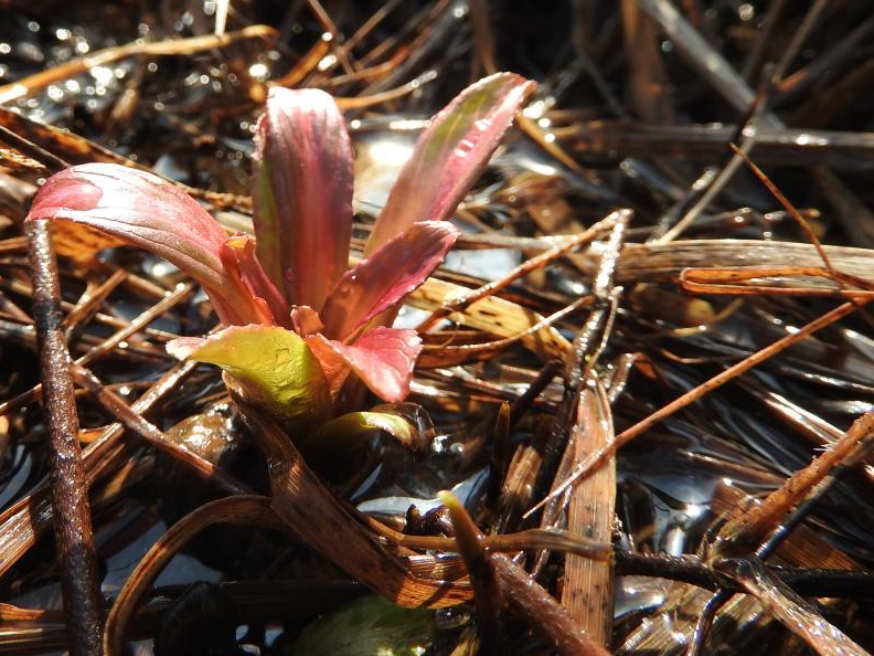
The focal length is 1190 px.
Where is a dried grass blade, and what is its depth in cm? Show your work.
Position in the image: (703, 391)
Endpoints: (533, 508), (865, 298)
Apparent span = √((865 − 533)² + (508 − 298)²) = 393 px
Real span ≈ 3.9 cm
Distance = focal length × real span / apparent span = 1190 × 3.9 / 393 = 11.8 cm
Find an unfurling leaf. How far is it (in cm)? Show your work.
Position in the image: (149, 225)
Endpoints: (59, 172), (262, 314)
Apparent span = √((262 − 59)² + (314 − 172)²) = 248 px
Real span ≈ 2.3 cm
Distance = focal length × real span / apparent span = 1190 × 2.3 / 248 = 11.0 cm
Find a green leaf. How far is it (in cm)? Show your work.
Position in the image: (450, 156)
Endpoints: (369, 253), (517, 76)
Apparent span = √((517 − 369)² + (253 − 76)²) = 231 px
Real span ≈ 2.4 cm
Distance = focal length × real span / apparent span = 1190 × 2.4 / 231 = 12.4 cm
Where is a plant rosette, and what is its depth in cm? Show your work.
Position in the image: (307, 251)
Endpoints: (28, 215), (532, 87)
Apparent span = √((532 − 28)² + (215 − 87)²) = 520 px
Real span ≈ 5.2 cm
Distance = focal length × real span / apparent span = 1190 × 5.2 / 520 = 11.9 cm
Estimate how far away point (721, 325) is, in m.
0.14
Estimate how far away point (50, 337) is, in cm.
12.2
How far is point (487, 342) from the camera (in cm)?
13.2
